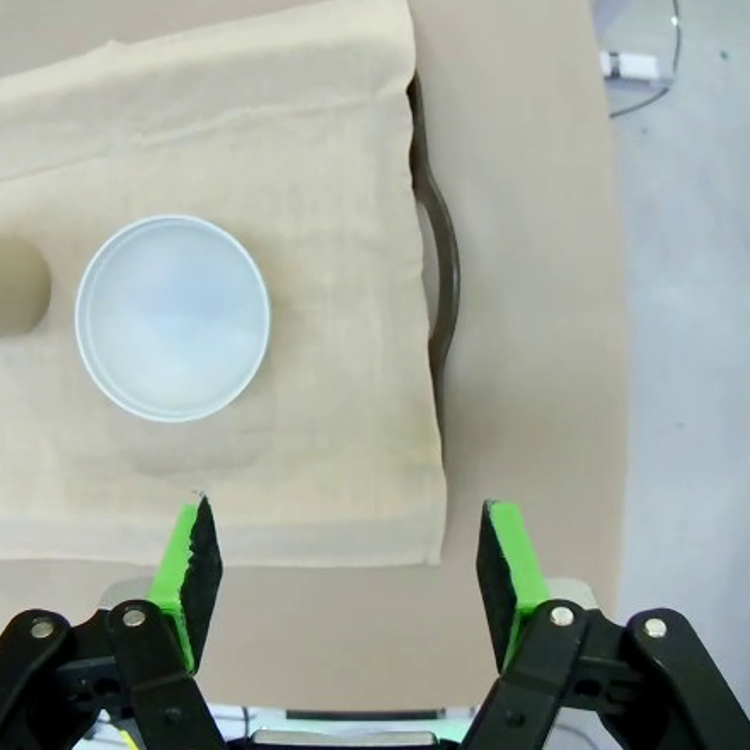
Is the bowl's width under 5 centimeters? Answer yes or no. No
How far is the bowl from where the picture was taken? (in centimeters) About 37.4 centimeters
